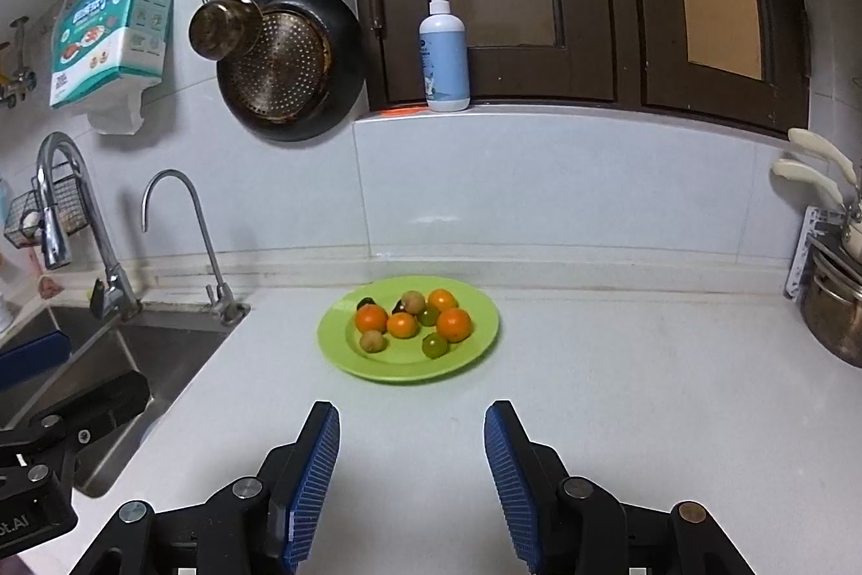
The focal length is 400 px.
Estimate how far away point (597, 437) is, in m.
0.324
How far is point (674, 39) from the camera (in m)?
0.392
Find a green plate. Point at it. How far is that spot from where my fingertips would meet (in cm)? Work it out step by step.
Where the fingertips would meet: at (415, 415), depth ≈ 12.9 cm
Green plate: at (400, 362), depth ≈ 44.3 cm
Forward = object depth − fingertip depth = 44.3 − 12.9 = 31.4 cm
Right of the fingertips ≈ -1.4 cm
Down from the fingertips ≈ 2.8 cm
Total distance = √(forward² + right² + down²) = √(31.4² + (-1.4)² + 2.8²) = 31.6 cm
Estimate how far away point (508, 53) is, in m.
0.470
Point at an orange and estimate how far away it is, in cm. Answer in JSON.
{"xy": [455, 323], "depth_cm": 44.4}
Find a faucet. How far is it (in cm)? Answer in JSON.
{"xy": [117, 297], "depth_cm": 60.6}
